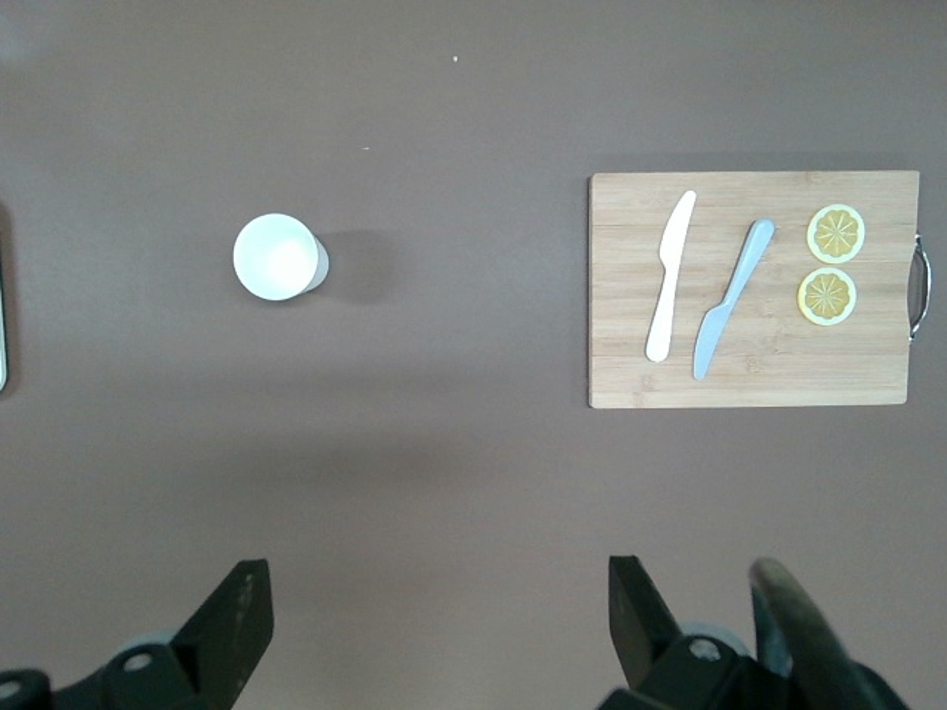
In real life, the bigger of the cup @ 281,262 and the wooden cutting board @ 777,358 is the wooden cutting board.
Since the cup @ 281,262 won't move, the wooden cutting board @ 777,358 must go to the left in the image to meet it.
